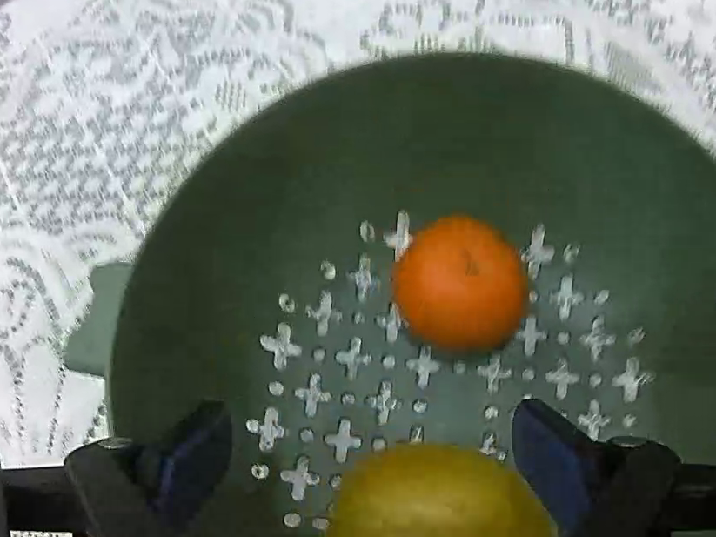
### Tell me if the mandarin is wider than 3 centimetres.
Yes.

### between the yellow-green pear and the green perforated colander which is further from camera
The green perforated colander.

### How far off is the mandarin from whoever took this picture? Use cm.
21.4 centimetres.

